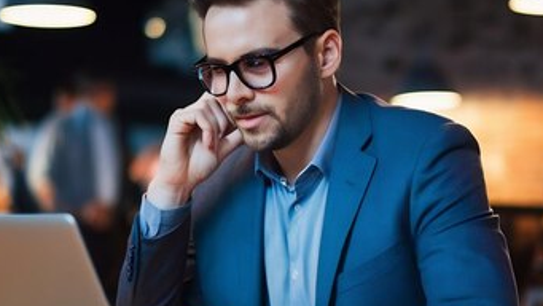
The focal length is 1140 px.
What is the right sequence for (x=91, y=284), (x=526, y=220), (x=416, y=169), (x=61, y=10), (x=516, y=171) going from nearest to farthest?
(x=91, y=284) < (x=416, y=169) < (x=61, y=10) < (x=526, y=220) < (x=516, y=171)

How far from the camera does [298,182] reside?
2.08m

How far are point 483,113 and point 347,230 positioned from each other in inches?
338

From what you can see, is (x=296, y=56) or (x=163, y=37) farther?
(x=163, y=37)

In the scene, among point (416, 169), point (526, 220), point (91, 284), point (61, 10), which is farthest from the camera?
point (526, 220)

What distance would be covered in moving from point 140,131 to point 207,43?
29.8ft

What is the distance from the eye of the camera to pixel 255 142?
197 centimetres

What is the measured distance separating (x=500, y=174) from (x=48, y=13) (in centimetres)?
558

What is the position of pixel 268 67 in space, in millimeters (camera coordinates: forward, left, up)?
(1949, 5, 146)

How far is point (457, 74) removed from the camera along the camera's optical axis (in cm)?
1047

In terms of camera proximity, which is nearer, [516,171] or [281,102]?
[281,102]

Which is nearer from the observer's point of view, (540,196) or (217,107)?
(217,107)

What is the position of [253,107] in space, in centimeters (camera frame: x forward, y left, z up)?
(196, 3, 8)

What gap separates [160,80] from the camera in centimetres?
1122

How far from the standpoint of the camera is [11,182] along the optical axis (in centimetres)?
995

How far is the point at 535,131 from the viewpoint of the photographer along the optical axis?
32.7 ft

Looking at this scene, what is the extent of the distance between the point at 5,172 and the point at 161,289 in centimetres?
787

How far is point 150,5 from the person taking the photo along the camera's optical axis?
11.3m

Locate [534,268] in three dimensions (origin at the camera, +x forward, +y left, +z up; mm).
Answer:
(7185, -1661, -730)

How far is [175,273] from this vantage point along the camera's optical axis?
208 centimetres

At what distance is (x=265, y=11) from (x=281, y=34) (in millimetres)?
47

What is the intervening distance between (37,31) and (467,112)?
155 inches

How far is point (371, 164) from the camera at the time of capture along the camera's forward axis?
1.96 metres
